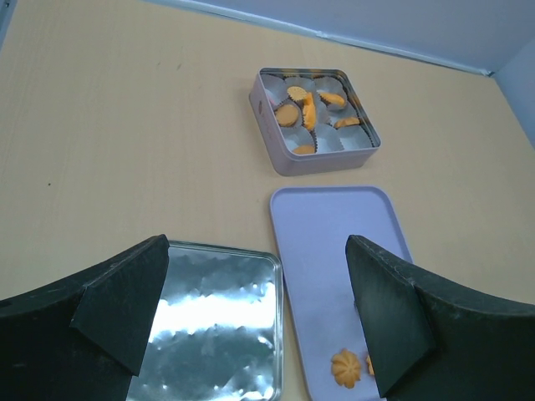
Query: Say how far the tool tip is from the orange flower cookie @ x=344, y=368. (Unit: meters) Number only.
Result: 0.332
Query: Please report the distance between the lens and the purple tray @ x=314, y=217. (Unit: meters) Number only.
Result: 0.504
Query: How far do the fingertips need to slide left or right to match up with the purple tray, in meters?
Result: right 0.076
